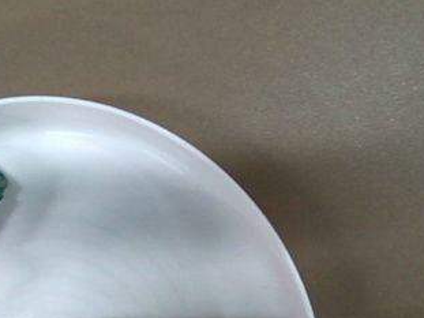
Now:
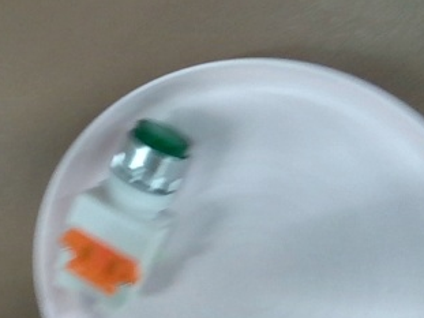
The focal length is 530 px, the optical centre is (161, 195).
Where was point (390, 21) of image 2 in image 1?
[240, 88]
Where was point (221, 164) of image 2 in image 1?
[45, 216]
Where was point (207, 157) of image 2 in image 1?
[29, 207]
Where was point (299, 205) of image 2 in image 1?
[124, 276]
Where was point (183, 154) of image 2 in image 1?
out of view
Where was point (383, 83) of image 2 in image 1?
[227, 154]
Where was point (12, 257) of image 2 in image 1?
out of view
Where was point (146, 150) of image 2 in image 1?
out of view
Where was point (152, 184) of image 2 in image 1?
out of view
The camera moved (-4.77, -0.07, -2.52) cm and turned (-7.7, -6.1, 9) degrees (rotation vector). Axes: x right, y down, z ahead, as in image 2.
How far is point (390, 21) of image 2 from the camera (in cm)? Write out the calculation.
Match in image 1: (240, 88)
Lens distortion: small
Corrected for the turn = (240, 88) rotated by (7.7, 6.1, -9) degrees = (278, -8)
Shift in x = 278 − 390 = -112 px
Pixels from centre = 278 − 161 = 117 px
Depth = (focal length × move right − pixels from centre × move ahead) / shift = (530 × (-4.77) − 117 × (-2.52)) / (-112) = (-2528.1 − (-294.84)) / (-112) = -2233.26 / (-112) = 19.9 cm
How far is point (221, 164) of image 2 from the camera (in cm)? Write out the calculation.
Match in image 1: (45, 216)
Lens distortion: small
Corrected for the turn = (45, 216) rotated by (7.7, 6.1, -9) degrees = (102, 158)
Shift in x = 102 − 221 = -119 px
Pixels from centre = 102 − 161 = -59 px
Depth = (focal length × move right − pixels from centre × move ahead) / shift = (530 × (-4.77) − (-59) × (-2.52)) / (-119) = (-2528.1 − 148.68) / (-119) = -2676.78 / (-119) = 22.5 cm
